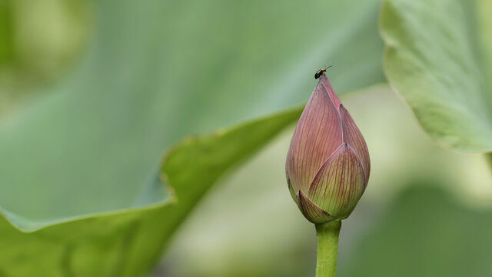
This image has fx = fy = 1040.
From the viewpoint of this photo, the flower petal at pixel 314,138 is 0.647 m away.
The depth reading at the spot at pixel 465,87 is 0.841 m.
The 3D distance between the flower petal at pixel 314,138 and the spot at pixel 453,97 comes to 0.208 m.
